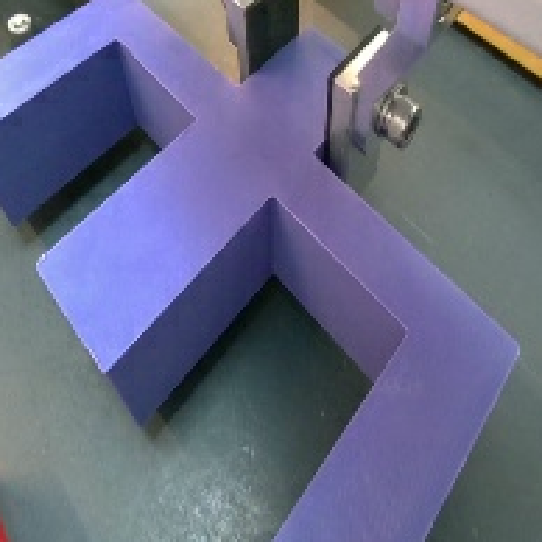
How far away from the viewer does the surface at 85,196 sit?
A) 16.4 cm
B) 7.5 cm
A)
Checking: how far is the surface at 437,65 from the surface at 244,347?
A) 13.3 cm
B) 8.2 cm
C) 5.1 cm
A)
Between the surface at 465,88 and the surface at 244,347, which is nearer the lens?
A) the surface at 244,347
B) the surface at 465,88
A)
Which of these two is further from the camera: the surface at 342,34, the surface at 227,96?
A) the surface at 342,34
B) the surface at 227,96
A)
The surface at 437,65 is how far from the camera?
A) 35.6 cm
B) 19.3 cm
B)
